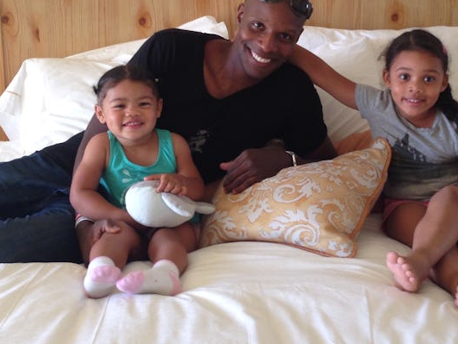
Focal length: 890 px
Query: Quick one: depth of the gold damask pillow at (x=305, y=203) in meters? No need to be exact.
Result: 1.8 m.
